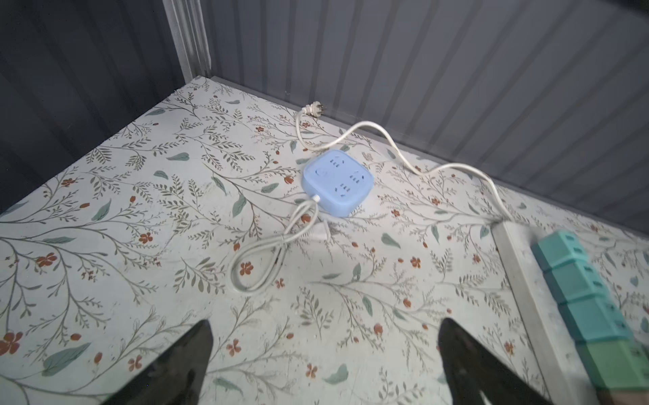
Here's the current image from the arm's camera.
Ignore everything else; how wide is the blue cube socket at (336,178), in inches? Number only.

3.9

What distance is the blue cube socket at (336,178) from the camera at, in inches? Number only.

14.1

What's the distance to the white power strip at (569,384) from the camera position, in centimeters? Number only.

24.7

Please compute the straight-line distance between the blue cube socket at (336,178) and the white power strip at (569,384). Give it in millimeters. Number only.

350

